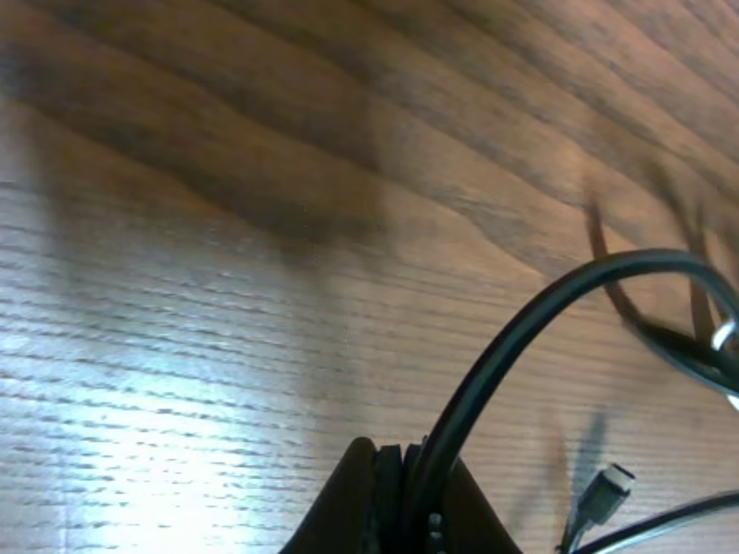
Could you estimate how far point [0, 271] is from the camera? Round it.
0.10 metres
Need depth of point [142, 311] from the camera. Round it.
0.11 metres
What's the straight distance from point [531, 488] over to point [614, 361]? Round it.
0.05 metres
